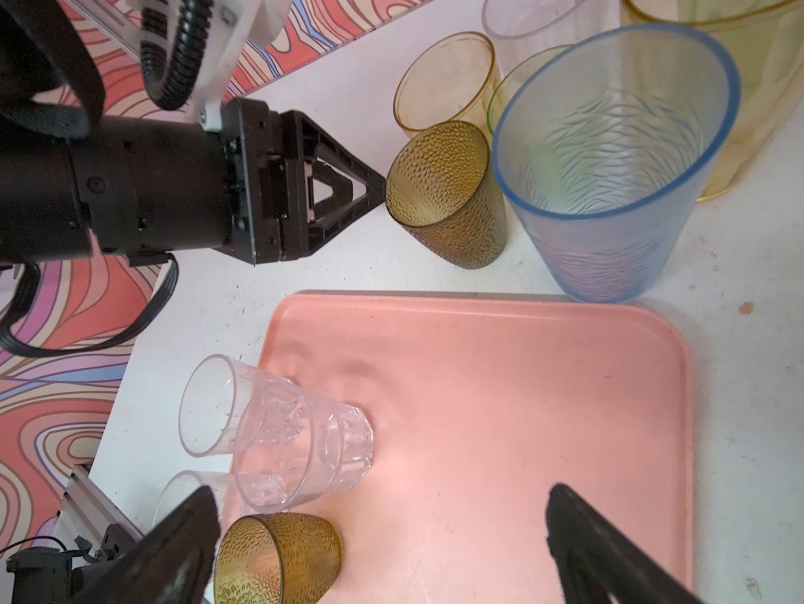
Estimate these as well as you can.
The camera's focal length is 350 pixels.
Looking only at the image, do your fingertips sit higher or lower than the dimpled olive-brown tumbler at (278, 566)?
The fingertips are higher in the image.

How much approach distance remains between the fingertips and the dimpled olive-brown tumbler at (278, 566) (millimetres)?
75 millimetres.

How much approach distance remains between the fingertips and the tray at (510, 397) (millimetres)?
142 millimetres.

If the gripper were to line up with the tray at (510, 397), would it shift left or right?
The tray at (510, 397)? right.

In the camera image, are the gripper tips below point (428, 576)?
No.

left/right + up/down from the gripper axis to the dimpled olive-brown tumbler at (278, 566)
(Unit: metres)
You'd move 0.07 metres to the left and 0.17 metres down.

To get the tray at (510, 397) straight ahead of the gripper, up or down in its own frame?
In the tool frame, pointing straight at the tray at (510, 397) requires the gripper to move down.

